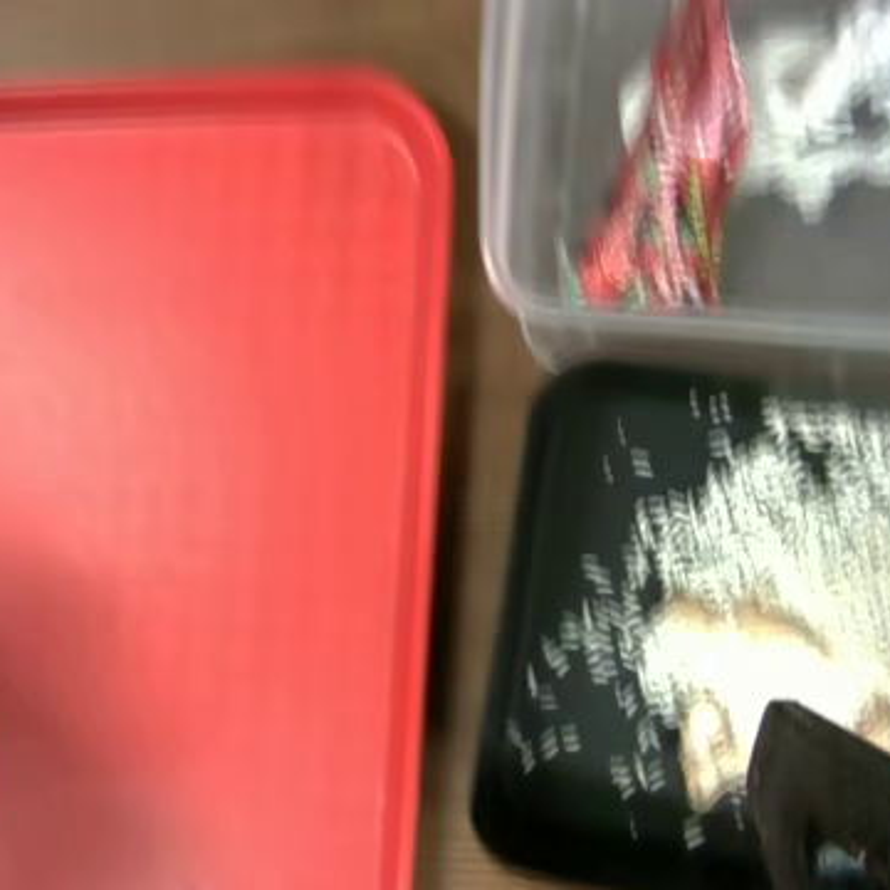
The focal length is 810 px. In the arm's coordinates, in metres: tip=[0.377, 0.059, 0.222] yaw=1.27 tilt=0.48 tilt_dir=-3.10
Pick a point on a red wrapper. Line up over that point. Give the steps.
Red wrapper: pixel (668, 171)
Where the gripper would land: (469, 545)
Error right in the picture ≈ 0.068 m
Error up in the picture ≈ 0.131 m
Picture right, in the arm's axes = (cos(yaw), sin(yaw)) = (cos(1.27), sin(1.27)) = (0.296, 0.955)
Picture up, in the arm's axes = (-sin(yaw), cos(yaw)) = (-0.955, 0.296)
Move = error right × picture right + error up × picture up = 0.068 × (0.296, 0.955) + 0.131 × (-0.955, 0.296) = (-0.105, 0.104) m
New position = tip + move = (0.377, 0.059) + (-0.105, 0.104) = (0.272, 0.163) m
Length of the move = √((-0.105)² + 0.104²) = 0.148 m
Lined up already (within 0.02 m)? 0.148 ≥ 0.02, so no
